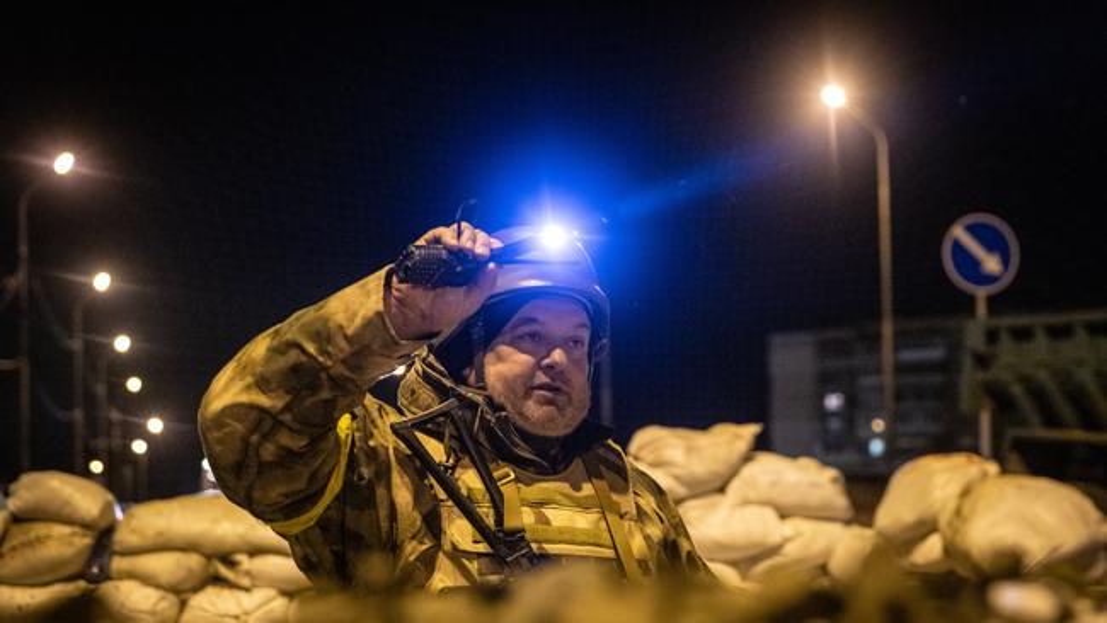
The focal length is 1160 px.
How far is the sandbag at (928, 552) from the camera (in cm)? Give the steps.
Edge pixels: (906, 563), (950, 563)
Real size ≈ 24.0 cm
Apparent size = 950 − 906 = 44 px
Distance from the camera = focal length × real size ÷ apparent size = 1160 × 24.0 ÷ 44 = 632.7 cm
